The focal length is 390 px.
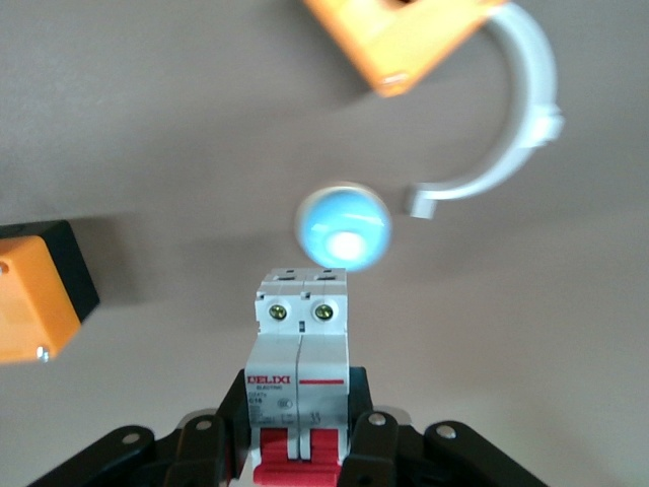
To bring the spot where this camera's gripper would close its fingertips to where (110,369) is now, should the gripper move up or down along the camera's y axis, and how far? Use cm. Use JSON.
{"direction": "down", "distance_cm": 5.2}

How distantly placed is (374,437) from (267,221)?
0.680 feet

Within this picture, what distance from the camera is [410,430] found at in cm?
11.9

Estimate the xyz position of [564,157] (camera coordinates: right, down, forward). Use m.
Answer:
(0.170, -0.063, 0.279)

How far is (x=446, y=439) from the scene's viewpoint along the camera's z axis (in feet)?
0.341

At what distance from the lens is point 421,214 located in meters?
0.277

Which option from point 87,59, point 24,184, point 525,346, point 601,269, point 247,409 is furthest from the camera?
point 525,346

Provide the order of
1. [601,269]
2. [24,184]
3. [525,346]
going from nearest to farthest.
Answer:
[24,184] → [601,269] → [525,346]

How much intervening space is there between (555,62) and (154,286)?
1.084ft

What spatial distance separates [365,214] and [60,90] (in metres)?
0.213

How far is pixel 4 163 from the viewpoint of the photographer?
270 millimetres

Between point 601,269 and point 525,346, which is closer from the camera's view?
point 601,269

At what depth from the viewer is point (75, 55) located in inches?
9.56

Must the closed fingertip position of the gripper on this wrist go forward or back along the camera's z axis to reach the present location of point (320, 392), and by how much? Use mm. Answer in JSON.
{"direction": "back", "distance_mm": 29}

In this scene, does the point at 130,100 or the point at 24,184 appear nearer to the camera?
the point at 130,100

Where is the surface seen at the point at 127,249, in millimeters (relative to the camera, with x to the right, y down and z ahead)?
(-153, 3, 300)

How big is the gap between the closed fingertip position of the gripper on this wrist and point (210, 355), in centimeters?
20.8

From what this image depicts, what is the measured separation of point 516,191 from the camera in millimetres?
289

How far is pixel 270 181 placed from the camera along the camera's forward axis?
28.1cm

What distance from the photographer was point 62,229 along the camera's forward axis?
283mm

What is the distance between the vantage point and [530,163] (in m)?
0.280

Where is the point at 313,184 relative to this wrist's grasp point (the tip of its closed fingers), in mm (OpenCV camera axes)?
(1, -104, 119)

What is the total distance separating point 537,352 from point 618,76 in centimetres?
23.1

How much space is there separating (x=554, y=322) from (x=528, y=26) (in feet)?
0.787

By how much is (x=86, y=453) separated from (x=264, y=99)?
0.217 m

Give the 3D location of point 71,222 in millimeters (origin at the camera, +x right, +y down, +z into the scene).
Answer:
(-190, -17, 290)

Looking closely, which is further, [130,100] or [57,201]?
[57,201]
